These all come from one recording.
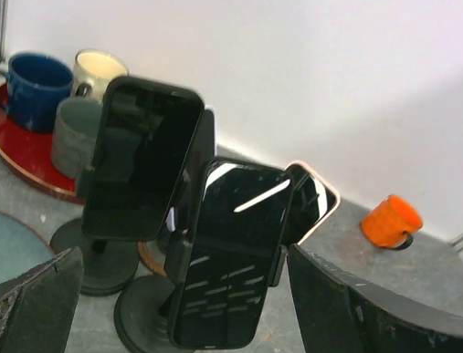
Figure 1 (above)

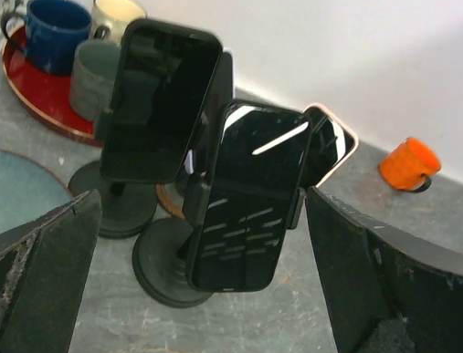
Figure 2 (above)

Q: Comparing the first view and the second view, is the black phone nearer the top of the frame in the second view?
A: yes
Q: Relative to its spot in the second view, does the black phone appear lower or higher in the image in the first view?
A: lower
